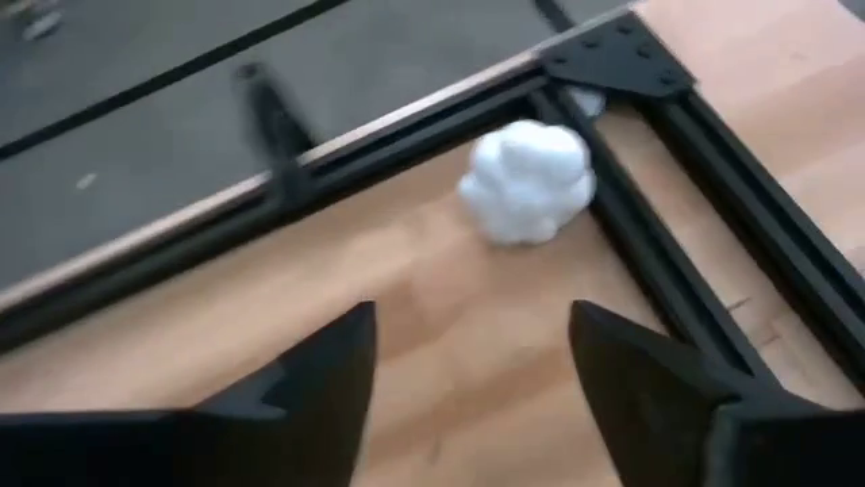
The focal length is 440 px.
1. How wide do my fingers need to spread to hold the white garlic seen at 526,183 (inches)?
It's about 2.3 inches across.
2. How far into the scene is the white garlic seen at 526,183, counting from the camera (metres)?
The depth is 0.194 metres.
